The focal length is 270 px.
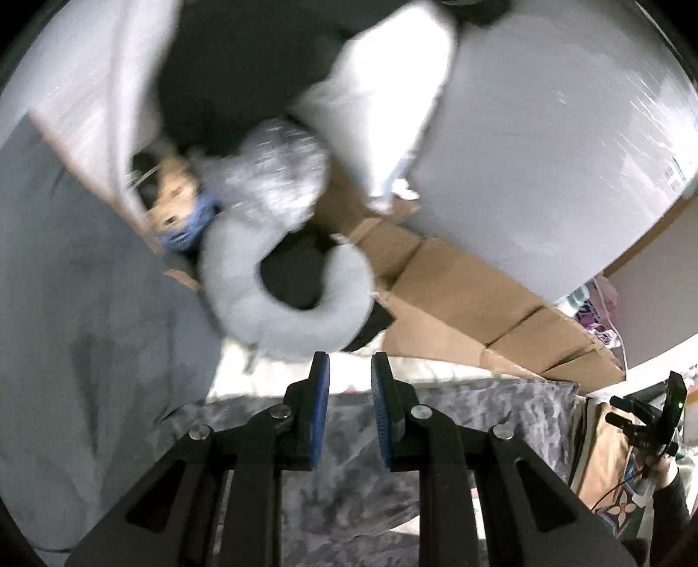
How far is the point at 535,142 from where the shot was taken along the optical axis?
0.25 metres

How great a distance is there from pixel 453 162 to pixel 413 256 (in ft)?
0.64

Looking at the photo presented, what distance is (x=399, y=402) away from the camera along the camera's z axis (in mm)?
85

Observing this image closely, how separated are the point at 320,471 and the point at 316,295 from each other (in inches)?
12.66

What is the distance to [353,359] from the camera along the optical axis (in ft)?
1.73

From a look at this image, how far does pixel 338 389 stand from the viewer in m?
0.49

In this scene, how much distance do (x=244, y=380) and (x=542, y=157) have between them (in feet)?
1.92

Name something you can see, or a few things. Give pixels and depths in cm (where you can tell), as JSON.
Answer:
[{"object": "silvery bag", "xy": [279, 175], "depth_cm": 29.2}, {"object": "doll", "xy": [175, 205]}, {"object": "grey neck pillow", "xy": [279, 305], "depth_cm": 39.6}]

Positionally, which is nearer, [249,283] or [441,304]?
[249,283]

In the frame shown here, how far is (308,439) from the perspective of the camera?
0.07 metres

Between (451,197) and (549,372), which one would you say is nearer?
(451,197)

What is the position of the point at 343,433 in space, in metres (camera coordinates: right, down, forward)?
(0.000, 0.259, 0.445)

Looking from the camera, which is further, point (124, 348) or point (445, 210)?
point (445, 210)

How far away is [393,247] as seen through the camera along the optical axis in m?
0.47

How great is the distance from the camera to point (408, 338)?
0.58m

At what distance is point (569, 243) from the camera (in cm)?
35.7

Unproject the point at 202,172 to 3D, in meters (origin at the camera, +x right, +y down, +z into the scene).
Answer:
(-0.175, -0.149, 0.274)

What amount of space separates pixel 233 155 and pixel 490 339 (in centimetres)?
64.2
